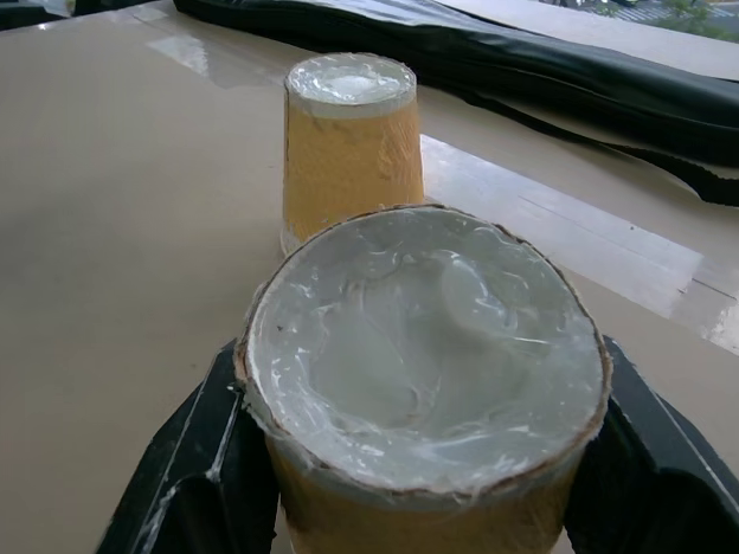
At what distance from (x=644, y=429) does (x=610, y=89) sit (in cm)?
31.7

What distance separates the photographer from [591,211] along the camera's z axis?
25.8 centimetres

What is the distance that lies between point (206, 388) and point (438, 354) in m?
0.036

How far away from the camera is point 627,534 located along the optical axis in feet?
0.207

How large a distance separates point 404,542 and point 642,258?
0.709ft

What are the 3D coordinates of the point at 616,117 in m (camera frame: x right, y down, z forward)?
(0.165, -0.107, 0.314)

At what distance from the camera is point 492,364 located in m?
0.068

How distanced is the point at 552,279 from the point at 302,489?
0.048 m

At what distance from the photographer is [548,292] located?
2.87 inches

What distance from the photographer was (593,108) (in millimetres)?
320

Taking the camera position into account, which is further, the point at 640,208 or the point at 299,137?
the point at 640,208

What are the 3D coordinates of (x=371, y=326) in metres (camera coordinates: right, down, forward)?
(0.000, 0.008, 0.074)

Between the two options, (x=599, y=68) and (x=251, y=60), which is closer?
(x=599, y=68)

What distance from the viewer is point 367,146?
169 mm

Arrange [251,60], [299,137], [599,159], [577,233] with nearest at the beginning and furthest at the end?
[299,137]
[577,233]
[599,159]
[251,60]

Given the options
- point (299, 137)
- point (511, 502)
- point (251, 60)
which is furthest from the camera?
point (251, 60)

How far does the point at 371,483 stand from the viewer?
0.183 feet

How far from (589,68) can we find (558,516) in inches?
13.06

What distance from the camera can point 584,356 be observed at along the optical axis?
0.066 m

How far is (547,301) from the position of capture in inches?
2.85

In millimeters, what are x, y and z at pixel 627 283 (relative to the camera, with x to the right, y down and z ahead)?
(118, 3, 216)

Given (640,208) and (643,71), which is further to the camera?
(643,71)

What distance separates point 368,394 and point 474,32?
356mm
